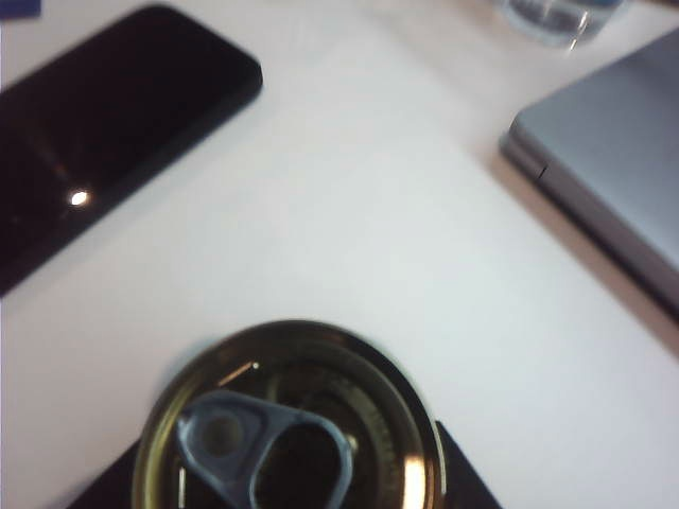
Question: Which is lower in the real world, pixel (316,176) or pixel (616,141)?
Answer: pixel (316,176)

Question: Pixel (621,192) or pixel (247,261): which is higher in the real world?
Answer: pixel (621,192)

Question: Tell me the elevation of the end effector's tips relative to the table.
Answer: approximately 0.06m

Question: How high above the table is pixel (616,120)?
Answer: approximately 0.02m

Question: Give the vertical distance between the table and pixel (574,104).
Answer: approximately 0.02m

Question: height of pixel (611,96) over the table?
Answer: approximately 0.02m

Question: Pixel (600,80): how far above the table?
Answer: approximately 0.02m

